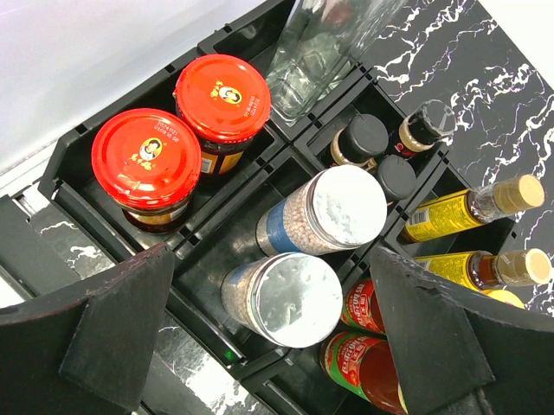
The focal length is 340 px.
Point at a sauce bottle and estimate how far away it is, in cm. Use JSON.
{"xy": [466, 209], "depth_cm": 31.8}
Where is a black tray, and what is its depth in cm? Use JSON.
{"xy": [248, 38], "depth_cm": 34.5}
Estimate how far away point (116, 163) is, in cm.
20.1
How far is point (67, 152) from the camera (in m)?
0.259
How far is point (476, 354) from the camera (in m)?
0.073
